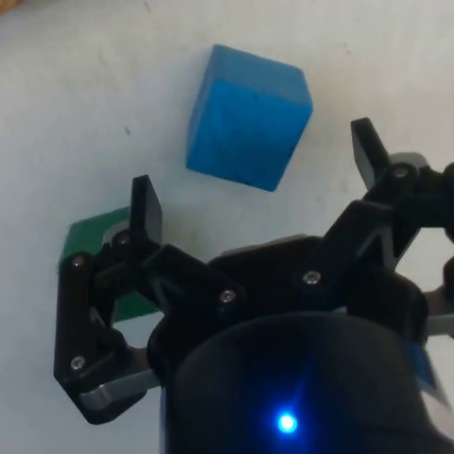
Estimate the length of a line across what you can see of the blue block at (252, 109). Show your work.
Physical span ≈ 6.6 cm
Endpoints: (232, 181), (267, 59)
Apparent span = sqrt((267 - 232)^2 + (181 - 59)^2) = 127 px
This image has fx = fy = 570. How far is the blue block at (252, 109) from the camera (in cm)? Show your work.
Distance = focal length * physical span / apparent span = 570 * 6.6 / 127 = 29.6 cm
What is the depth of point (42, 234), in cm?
38.0
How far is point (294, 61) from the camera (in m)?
0.304
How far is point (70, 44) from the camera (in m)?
0.305
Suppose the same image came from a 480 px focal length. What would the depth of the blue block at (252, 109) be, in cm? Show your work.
Distance = focal length * physical span / apparent span = 480 * 6.6 / 127 = 24.9 cm
